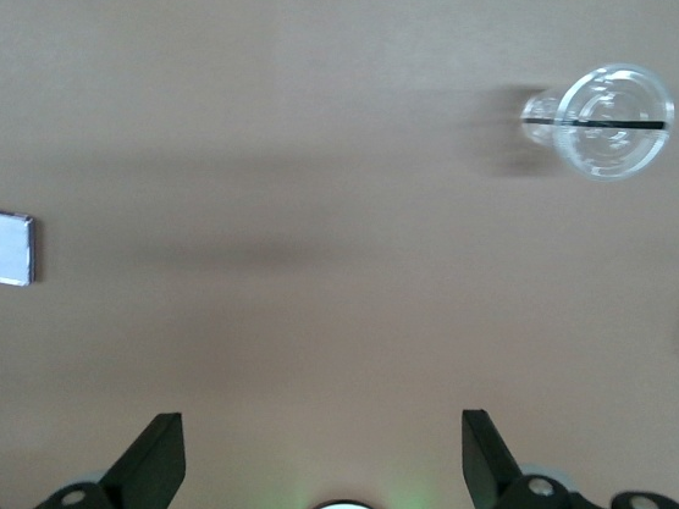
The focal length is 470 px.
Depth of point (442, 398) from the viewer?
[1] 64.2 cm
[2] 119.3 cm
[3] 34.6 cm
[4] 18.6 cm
[1] 64.2 cm
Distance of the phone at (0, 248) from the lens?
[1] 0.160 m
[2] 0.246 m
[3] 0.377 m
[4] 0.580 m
[4] 0.580 m
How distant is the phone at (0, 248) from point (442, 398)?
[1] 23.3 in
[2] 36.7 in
[1] 23.3 in
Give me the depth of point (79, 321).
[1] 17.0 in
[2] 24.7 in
[2] 24.7 in
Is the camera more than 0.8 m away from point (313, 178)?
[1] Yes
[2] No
[2] No
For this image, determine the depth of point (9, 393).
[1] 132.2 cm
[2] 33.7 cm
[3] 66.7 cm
[3] 66.7 cm
